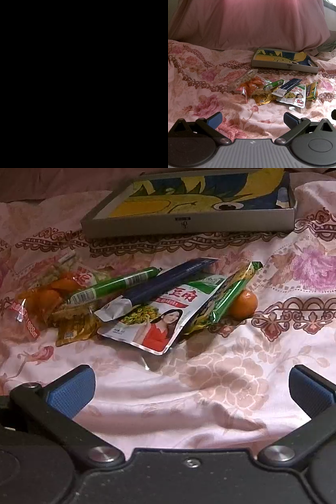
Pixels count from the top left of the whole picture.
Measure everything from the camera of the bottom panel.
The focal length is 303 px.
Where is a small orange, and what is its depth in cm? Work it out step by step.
Position in the image: (245, 304)
Edges: (234, 319), (254, 293)
Size in pixels = sqrt((254 - 234)**2 + (319 - 293)**2) = 33 px
Real size ~ 3.6 cm
Distance from the camera = focal length * real size / size in pixels = 303 * 3.6 / 33 = 33.1 cm
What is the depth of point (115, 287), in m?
0.379
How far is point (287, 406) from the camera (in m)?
0.243
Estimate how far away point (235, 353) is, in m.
0.287
